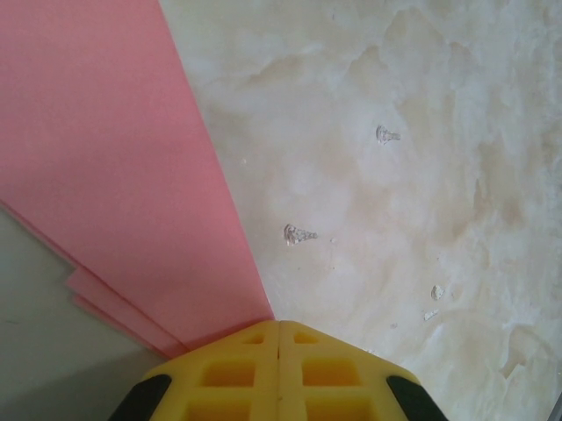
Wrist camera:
the paper at pixel (115,175) distance from viewpoint (inches): 2.8
the bench at pixel (421,175) depth (from camera) (inches): 5.4
the paper at pixel (115,175) → the bench at pixel (421,175) length (inches): 4.5
